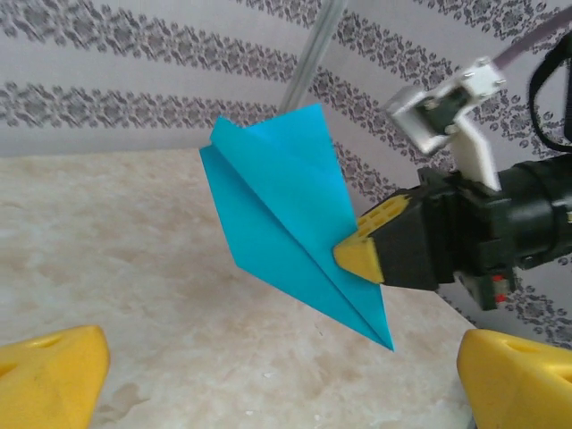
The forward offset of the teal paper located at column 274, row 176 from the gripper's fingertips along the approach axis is 15.8 cm.
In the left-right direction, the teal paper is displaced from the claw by 0.6 cm to the left.
